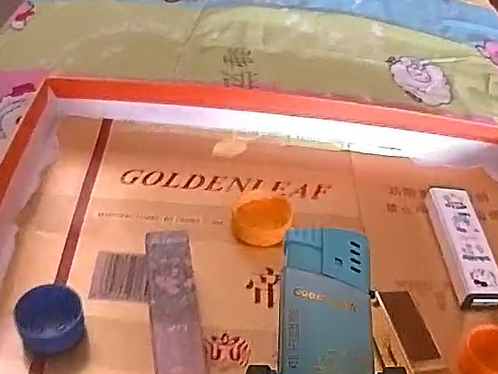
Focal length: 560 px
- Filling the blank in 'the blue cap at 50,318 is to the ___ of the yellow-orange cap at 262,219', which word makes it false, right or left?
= right
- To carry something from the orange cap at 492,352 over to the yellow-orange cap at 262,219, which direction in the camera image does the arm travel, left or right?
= left
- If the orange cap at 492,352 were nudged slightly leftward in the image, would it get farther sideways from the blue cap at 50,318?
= no
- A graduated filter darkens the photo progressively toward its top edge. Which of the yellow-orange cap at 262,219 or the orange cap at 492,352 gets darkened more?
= the yellow-orange cap
